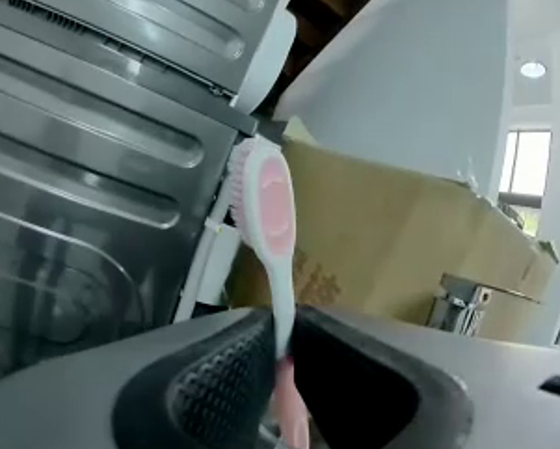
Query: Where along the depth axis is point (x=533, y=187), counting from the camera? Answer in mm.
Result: I'd say 3697 mm.
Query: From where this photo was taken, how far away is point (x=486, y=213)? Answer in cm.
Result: 31.1 cm or so.
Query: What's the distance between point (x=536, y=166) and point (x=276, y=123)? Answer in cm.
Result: I get 491.0 cm.
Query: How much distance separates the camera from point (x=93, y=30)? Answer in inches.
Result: Roughly 10.7 in from the viewpoint.
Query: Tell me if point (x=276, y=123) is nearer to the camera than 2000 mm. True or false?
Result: True.
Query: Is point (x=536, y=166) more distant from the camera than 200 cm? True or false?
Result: True.
